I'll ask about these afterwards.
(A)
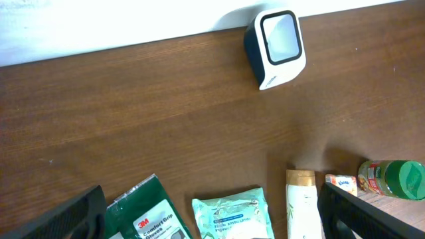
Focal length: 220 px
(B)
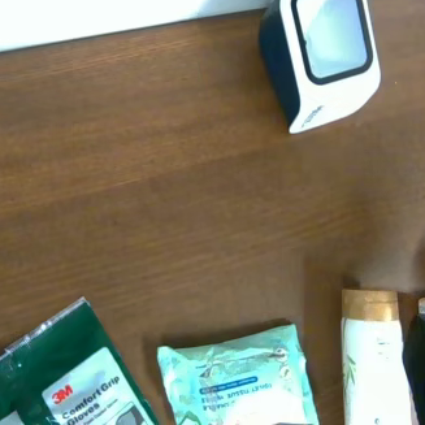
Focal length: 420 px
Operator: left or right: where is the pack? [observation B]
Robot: left
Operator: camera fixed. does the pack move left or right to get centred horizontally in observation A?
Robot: right
